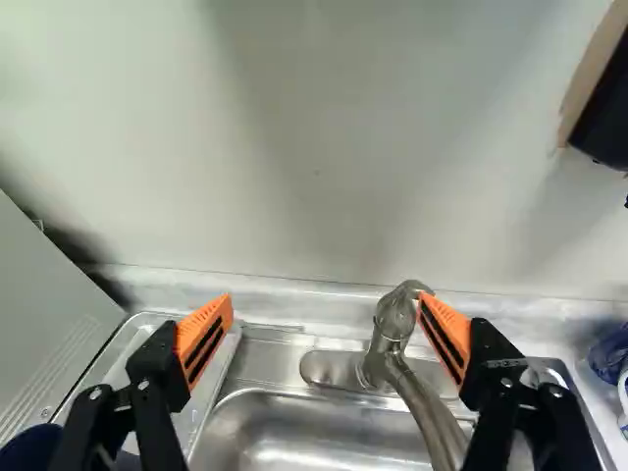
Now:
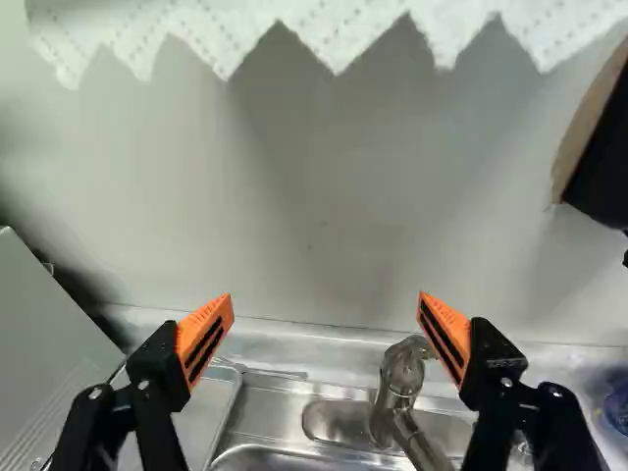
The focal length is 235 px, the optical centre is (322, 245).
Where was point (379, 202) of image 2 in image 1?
[376, 147]
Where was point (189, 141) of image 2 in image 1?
[169, 77]
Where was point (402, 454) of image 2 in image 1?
[394, 395]
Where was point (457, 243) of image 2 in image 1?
[456, 193]
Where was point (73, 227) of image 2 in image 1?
[57, 182]
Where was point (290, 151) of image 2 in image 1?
[280, 87]
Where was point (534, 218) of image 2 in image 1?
[538, 164]
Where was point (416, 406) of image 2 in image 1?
[408, 354]
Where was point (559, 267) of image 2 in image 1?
[558, 218]
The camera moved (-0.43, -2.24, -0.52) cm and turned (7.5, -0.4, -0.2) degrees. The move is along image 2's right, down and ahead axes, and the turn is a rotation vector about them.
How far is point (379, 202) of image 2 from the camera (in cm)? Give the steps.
Same point in image 1: (376, 147)
Lens distortion: small
Corrected for the turn = (376, 147) rotated by (-7.5, 0.4, 0.2) degrees = (376, 181)
Disparity in y = 181 - 202 = -21 px
Pixels from centre = 181 - 245 = -64 px
Depth = (focal length * move down - pixels from centre * move ahead) / disparity = (235 * (-2.24) - (-64) * (-0.52)) / (-21) = (-526.4 - 33.28) / (-21) = -559.68 / (-21) = 26.7 cm
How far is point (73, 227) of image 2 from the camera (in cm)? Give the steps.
Same point in image 1: (57, 182)
Lens distortion: too large to triangulate
Depth by eye ~ 35.4 cm
